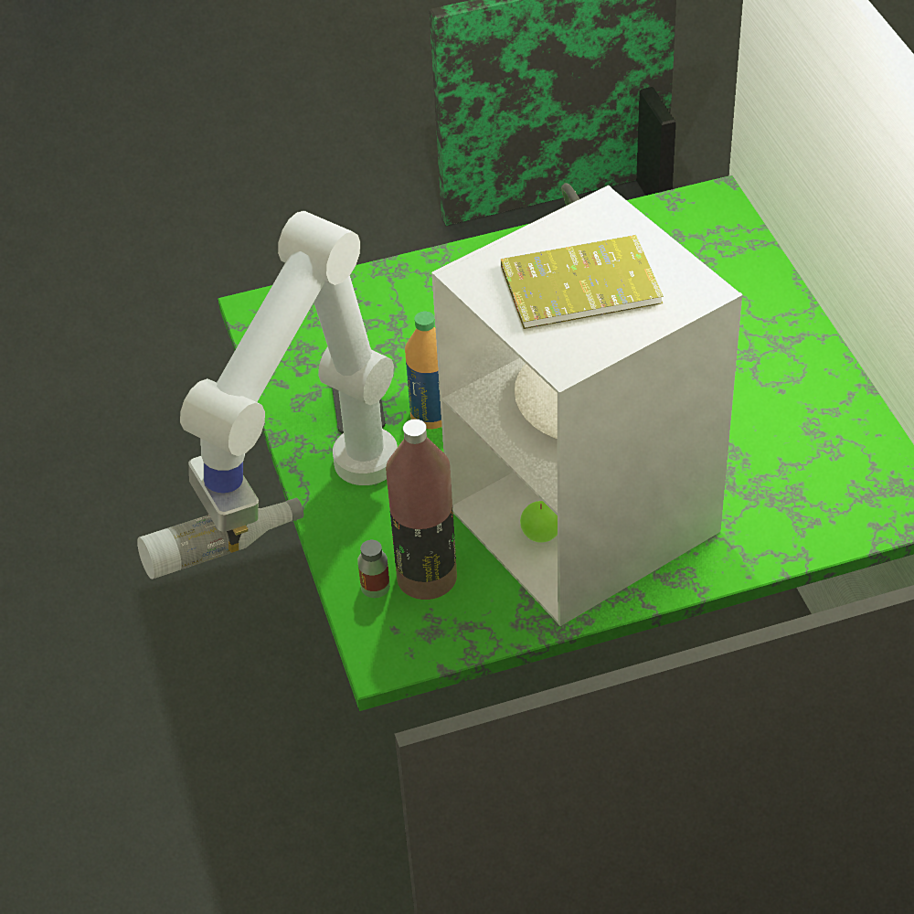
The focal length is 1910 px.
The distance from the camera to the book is 2.48 m.
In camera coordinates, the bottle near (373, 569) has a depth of 2.71 m.
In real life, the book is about 0.19 m long.
